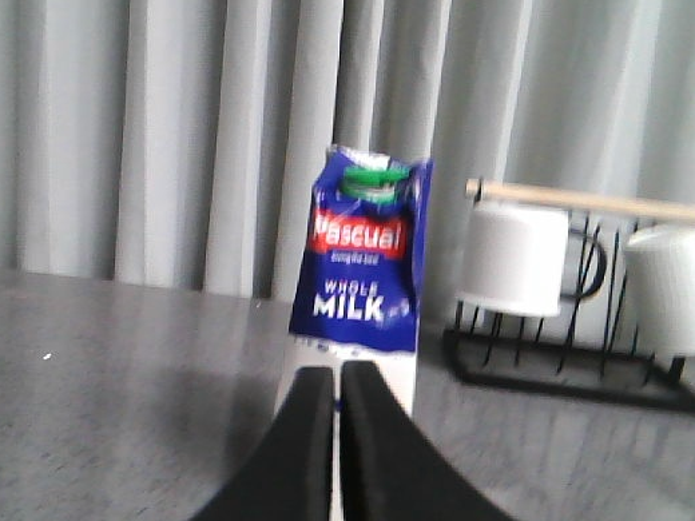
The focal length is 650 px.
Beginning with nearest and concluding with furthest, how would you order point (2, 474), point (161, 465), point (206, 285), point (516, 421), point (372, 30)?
point (2, 474), point (161, 465), point (516, 421), point (372, 30), point (206, 285)

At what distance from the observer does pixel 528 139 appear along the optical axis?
796mm

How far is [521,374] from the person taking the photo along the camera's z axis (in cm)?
63.1

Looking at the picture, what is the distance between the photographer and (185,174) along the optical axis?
0.786m

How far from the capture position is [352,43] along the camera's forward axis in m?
0.747

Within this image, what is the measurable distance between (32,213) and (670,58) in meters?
0.766

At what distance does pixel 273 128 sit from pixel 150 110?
0.141m

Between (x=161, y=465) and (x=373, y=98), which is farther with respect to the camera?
(x=373, y=98)

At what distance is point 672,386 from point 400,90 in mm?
441

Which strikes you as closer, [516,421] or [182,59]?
[516,421]

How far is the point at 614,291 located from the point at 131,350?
19.64 inches

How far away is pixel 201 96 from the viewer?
2.528 ft

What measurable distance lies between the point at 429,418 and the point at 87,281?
45.2cm

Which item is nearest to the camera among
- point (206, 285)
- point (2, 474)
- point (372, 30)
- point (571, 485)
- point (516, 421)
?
point (2, 474)

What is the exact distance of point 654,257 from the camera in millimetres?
581

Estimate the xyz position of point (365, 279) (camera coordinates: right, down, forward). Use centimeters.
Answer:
(0.9, 1.0, 33.3)

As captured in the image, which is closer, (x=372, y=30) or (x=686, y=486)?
(x=686, y=486)

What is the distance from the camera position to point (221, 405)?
0.494 metres

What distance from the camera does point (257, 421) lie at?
47.7cm

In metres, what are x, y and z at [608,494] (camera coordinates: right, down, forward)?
(0.173, 0.155, 0.440)

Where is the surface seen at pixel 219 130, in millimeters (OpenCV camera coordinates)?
(-148, -151, 757)

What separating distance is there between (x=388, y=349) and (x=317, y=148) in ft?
1.504

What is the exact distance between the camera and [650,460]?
499mm
